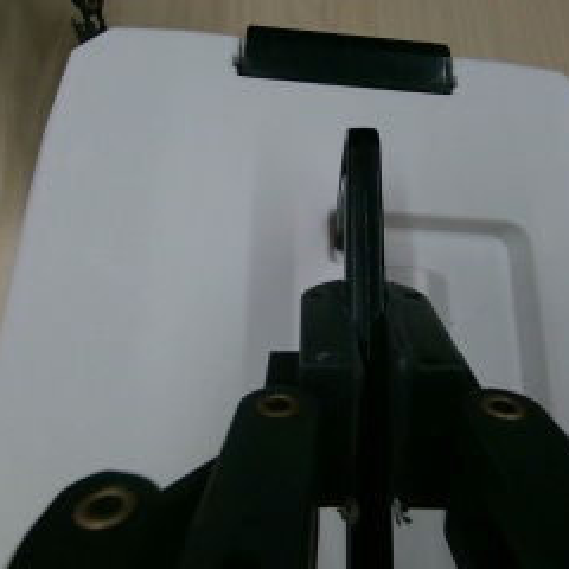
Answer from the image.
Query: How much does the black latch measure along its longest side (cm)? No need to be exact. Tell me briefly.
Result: I'd guess 6 cm.
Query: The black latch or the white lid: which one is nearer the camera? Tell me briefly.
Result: The white lid is closest.
